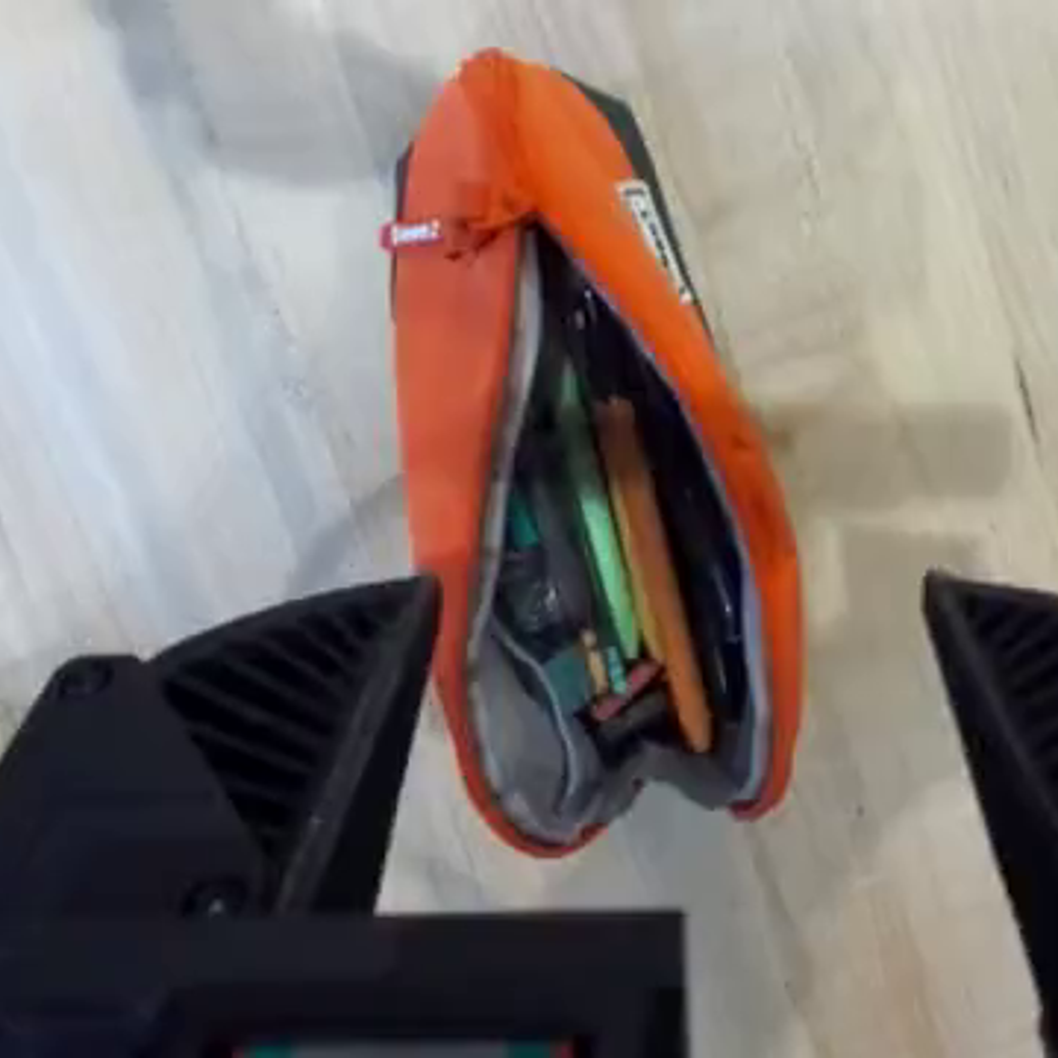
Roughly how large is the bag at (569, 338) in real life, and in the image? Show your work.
True size ≈ 21.2 cm
Edges: (525, 63), (642, 785)
Apparent size = sqrt((642 - 525)^2 + (785 - 63)^2) = 731 px
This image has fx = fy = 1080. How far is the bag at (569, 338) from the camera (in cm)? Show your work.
Depth = focal length * true size / apparent size = 1080 * 21.2 / 731 = 31.3 cm
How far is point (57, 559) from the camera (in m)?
0.36
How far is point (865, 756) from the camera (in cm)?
37.7
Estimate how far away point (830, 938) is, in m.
0.39
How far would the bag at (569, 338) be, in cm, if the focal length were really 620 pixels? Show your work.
Depth = focal length * true size / apparent size = 620 * 21.2 / 731 = 18.0 cm
